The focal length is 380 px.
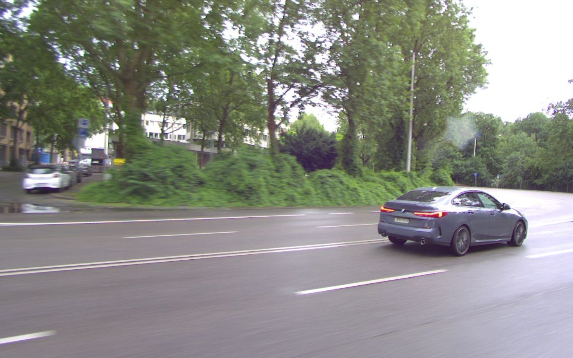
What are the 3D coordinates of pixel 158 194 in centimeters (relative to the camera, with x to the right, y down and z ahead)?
(-628, 76, 1840)

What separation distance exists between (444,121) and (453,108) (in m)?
2.19

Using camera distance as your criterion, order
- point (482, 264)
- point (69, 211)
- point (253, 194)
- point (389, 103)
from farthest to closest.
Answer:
point (389, 103) > point (253, 194) > point (69, 211) > point (482, 264)

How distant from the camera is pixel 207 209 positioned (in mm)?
16636

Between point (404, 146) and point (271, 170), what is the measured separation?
19.2m

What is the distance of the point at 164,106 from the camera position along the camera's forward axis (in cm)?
4877

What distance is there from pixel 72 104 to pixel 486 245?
56226mm

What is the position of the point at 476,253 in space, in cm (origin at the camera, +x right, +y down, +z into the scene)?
(405, 152, 802)

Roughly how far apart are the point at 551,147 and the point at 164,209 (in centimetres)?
8366

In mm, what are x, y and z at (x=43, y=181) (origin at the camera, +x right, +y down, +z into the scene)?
(-13249, 128, 20513)

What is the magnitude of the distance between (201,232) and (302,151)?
3527 cm

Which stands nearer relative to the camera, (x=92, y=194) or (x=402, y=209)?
(x=402, y=209)

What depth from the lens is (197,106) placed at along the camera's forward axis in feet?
181

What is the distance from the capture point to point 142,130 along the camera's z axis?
20085 mm

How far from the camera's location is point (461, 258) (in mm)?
7674

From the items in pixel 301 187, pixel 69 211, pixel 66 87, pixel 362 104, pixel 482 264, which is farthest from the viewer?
pixel 66 87

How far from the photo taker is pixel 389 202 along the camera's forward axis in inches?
292

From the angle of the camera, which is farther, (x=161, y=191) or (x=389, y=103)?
(x=389, y=103)

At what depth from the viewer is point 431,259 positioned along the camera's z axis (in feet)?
24.2

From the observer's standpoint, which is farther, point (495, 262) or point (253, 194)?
point (253, 194)

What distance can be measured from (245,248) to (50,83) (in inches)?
2210

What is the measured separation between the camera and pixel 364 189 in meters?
26.1

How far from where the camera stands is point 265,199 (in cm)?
2099
